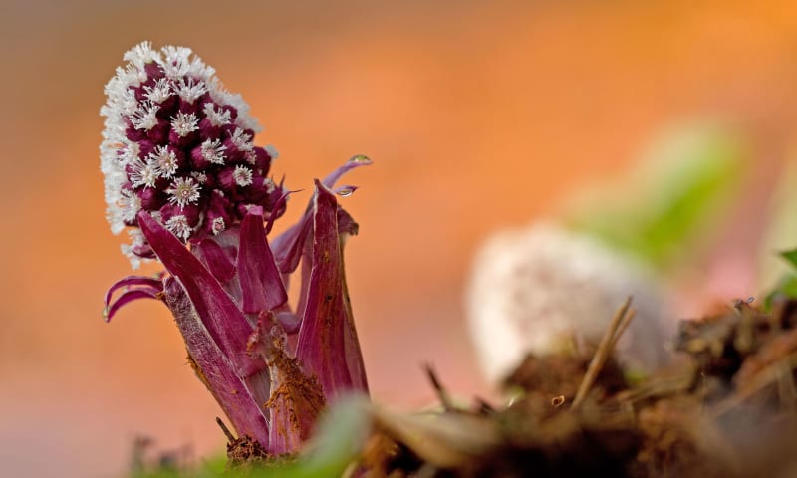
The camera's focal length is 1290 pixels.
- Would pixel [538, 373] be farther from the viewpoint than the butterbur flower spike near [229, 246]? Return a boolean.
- true
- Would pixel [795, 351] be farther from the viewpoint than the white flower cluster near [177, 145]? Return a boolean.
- false
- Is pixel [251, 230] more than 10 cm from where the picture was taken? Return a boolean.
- true
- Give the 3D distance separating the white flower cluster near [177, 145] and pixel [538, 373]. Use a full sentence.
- In the real scene, the white flower cluster near [177, 145] and pixel [538, 373] are separated by 11.7 cm, point to point.
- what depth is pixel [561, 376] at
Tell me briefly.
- Looking through the camera, pixel [561, 376] is about 32.0 cm away.
